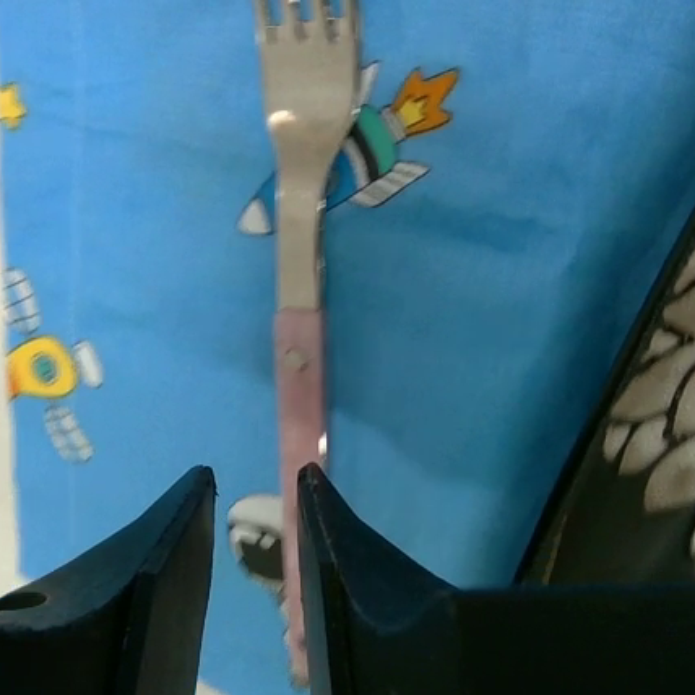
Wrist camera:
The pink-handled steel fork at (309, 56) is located 9.3cm from the end effector's fingertips.
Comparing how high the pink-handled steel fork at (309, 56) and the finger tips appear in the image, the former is higher.
